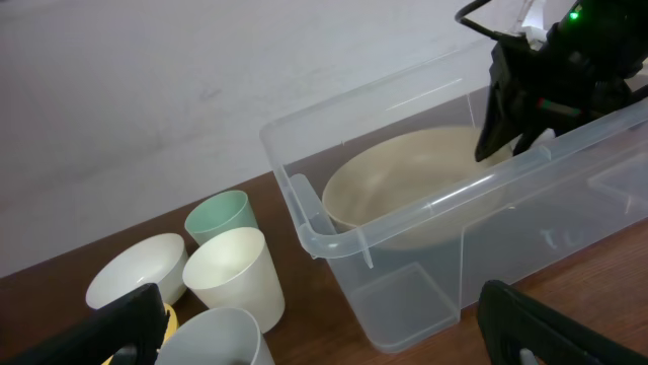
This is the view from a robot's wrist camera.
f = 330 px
Which side of the container located at (568, 188) do I nudge, right or left, so it ends up farther from the middle of the image? -> left
If this image were projected onto a see-through screen, is the green cup located at (219, 211) on the right or left for viewers on the projector's side? -> left
